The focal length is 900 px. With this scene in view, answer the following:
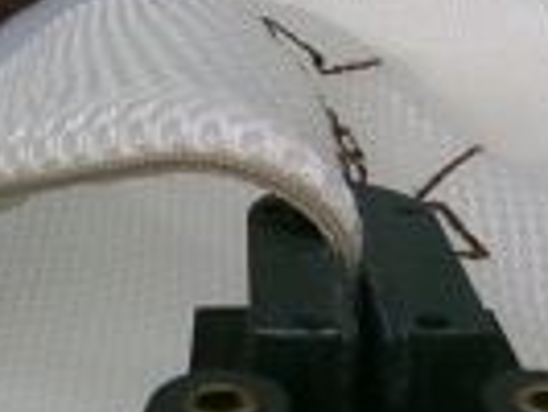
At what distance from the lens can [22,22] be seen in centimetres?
33.5

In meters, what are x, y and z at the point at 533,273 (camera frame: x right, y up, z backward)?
(0.058, -0.015, -0.202)

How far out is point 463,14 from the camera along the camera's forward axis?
1.080ft

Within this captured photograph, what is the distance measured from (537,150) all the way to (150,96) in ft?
0.630

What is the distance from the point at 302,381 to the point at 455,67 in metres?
0.247

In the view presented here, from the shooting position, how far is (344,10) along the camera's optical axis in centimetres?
33.4

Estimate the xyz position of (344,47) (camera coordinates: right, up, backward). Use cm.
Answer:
(2.4, 5.4, -30.7)

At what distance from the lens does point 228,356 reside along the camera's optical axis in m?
0.087

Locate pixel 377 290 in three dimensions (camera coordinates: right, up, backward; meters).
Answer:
(0.010, -0.008, -0.087)

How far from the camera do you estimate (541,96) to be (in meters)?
0.299

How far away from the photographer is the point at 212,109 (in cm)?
10.5

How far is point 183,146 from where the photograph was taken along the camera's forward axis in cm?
10.3

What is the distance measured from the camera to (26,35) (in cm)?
33.1

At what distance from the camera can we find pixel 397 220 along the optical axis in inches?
4.08
